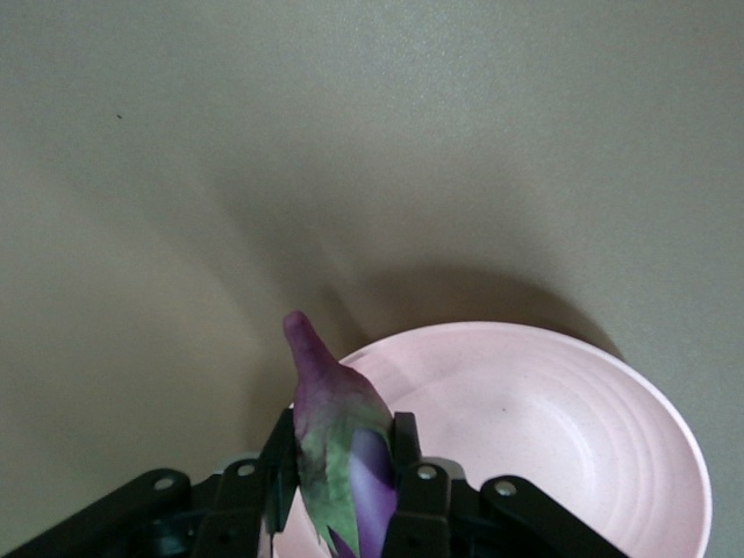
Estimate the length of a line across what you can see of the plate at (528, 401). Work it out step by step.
True size ≈ 15.6 cm
Edge pixels: (371, 344), (711, 495)
Apparent size = √((711 − 371)² + (495 − 344)²) = 372 px
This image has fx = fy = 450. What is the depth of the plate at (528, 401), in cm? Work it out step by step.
Depth = focal length × true size / apparent size = 450 × 15.6 / 372 = 18.9 cm
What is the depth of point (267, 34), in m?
0.18
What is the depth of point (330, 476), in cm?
13.1
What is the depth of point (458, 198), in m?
0.19
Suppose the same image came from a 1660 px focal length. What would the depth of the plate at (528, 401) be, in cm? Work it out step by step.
Depth = focal length × true size / apparent size = 1660 × 15.6 / 372 = 69.6 cm
